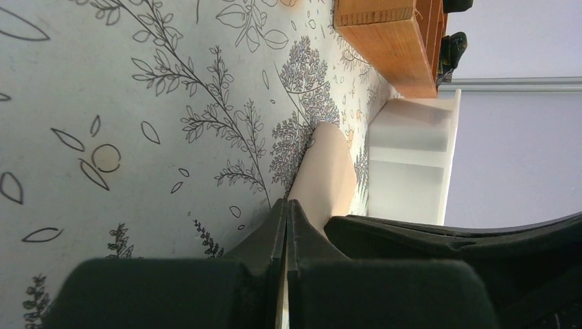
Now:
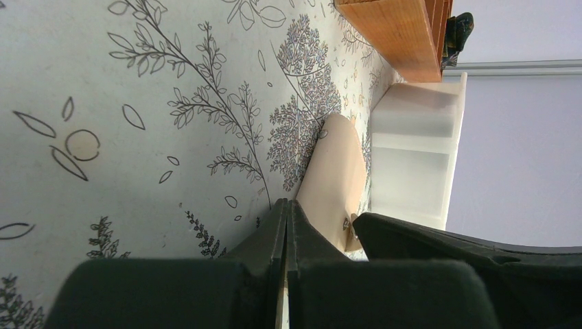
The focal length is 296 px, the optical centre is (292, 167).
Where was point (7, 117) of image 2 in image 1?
[45, 133]
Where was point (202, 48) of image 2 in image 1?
[212, 69]
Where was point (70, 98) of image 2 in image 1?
[97, 116]
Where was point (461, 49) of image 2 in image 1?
[455, 66]
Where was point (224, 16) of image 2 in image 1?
[233, 40]
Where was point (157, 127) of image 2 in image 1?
[171, 142]
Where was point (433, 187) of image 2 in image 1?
[429, 200]
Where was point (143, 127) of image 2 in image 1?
[158, 142]
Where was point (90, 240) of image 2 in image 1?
[108, 245]
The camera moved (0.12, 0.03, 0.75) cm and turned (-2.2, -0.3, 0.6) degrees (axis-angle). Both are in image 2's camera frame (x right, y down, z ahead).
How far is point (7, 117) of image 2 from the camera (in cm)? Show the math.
Match in image 1: (45, 133)
Lens distortion: small
With the camera's turn undone = (45, 133) rotated by (2.2, 0.3, -0.6) degrees = (46, 124)
Parallax in x = 46 - 7 = 39 px
Pixels from centre = 46 - 292 = -246 px
Depth = (focal length × move right - pixels from centre × move ahead) / parallax = (296 × 0.12 - (-246) × 0.75) / 39 = (35.52 - (-184.5)) / 39 = 220.02 / 39 = 5.6 cm
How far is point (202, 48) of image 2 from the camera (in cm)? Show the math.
Match in image 1: (212, 69)
Lens distortion: small
With the camera's turn undone = (212, 69) rotated by (2.2, 0.3, -0.6) degrees = (211, 57)
Parallax in x = 211 - 202 = 9 px, too small to triangulate
Estimated depth ≈ 9.4 cm
